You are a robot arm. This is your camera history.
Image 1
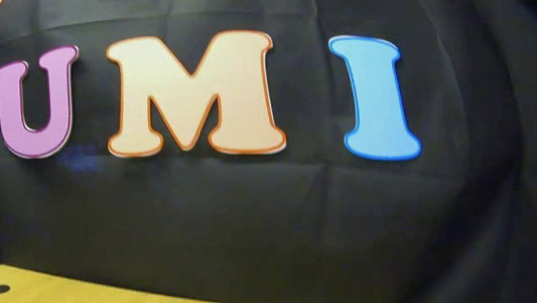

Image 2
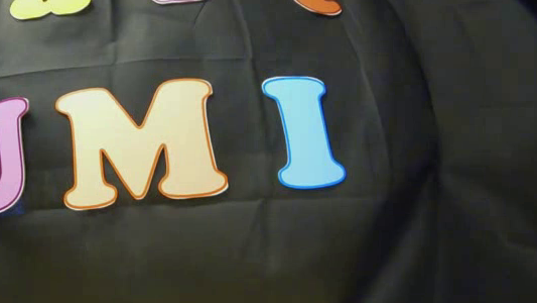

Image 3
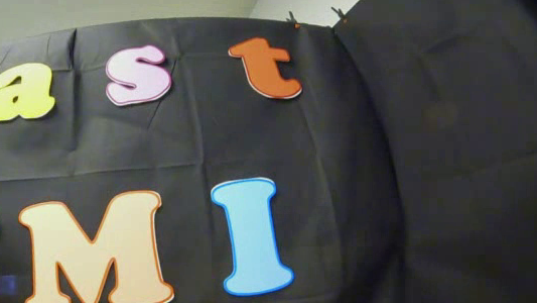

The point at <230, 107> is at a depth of 97 centimetres.
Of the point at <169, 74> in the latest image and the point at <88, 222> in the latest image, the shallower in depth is the point at <88, 222> in the latest image.
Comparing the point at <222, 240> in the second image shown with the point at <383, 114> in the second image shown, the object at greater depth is the point at <383, 114> in the second image shown.
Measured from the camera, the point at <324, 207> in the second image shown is 80 centimetres away.
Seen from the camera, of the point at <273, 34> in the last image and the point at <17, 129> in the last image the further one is the point at <273, 34> in the last image.
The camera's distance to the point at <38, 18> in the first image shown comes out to 71 centimetres.
